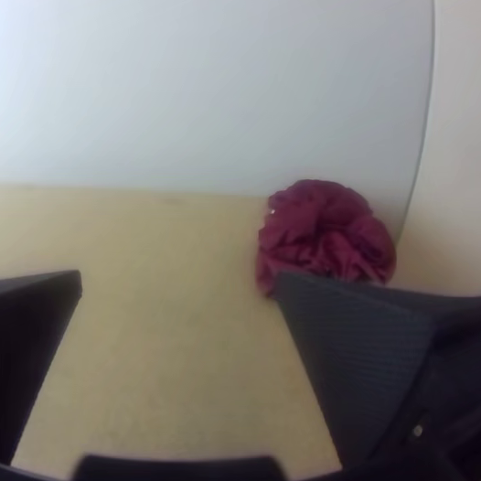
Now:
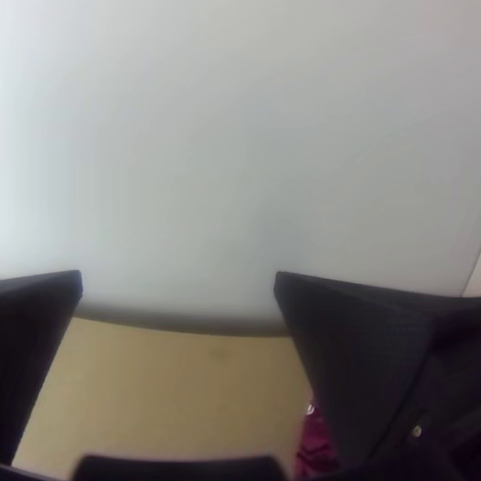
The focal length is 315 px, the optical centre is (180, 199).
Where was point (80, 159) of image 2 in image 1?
[62, 48]
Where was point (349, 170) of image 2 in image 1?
[283, 57]
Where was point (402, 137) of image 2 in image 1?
[327, 36]
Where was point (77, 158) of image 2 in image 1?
[60, 47]
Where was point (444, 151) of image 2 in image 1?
[368, 52]
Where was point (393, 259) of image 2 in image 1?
[333, 146]
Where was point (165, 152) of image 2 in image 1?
[133, 38]
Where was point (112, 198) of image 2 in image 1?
[84, 80]
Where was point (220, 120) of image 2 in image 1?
[178, 14]
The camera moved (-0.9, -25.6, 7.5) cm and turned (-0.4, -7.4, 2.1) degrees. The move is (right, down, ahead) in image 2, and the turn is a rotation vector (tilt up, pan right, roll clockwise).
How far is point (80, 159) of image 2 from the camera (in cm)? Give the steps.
In image 1: (62, 48)
Lens distortion: too large to triangulate
Estimated depth ≈ 55.3 cm
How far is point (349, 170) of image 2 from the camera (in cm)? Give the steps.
In image 1: (283, 57)
Lens distortion: too large to triangulate
Estimated depth ≈ 46.7 cm
